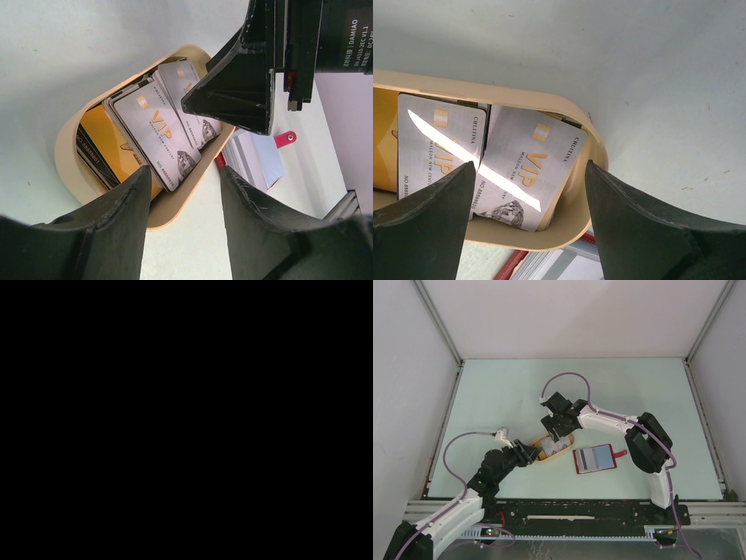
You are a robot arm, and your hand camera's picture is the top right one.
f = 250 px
Query: From the jaws, how far left or right is the orange-gold card located at 382,134 (inches)? No need to be exact. Tell me briefly.
Result: Roughly 4 in to the left.
Query: please estimate depth for the orange-gold card located at 382,134
Use inches. No need to be exact. Tell me briefly.
Result: Estimated at 7 in.
